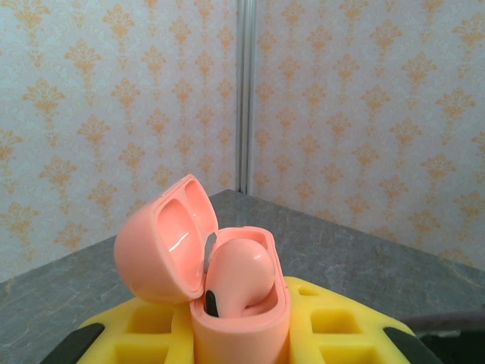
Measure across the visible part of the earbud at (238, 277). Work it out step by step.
Actual size: about 1.5 cm
Endpoints: (206, 277), (274, 277)
Apparent size = 274 - 206 = 68 px
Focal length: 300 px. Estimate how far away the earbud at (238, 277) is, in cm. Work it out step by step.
Depth = focal length * actual size / apparent size = 300 * 1.5 / 68 = 6.6 cm
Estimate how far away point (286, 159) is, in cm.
80.8
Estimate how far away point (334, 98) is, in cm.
68.5
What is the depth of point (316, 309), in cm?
6.7
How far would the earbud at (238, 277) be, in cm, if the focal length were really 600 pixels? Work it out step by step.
Depth = focal length * actual size / apparent size = 600 * 1.5 / 68 = 13.2 cm
